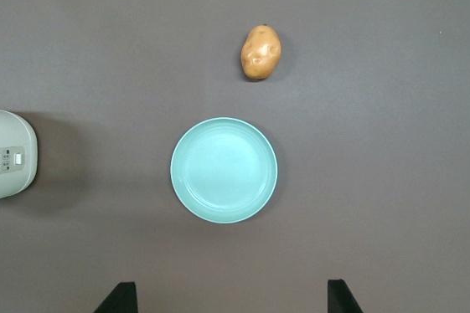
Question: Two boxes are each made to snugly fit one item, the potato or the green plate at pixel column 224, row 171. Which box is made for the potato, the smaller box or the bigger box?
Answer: The smaller box.

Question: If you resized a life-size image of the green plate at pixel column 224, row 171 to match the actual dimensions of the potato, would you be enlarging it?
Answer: No.

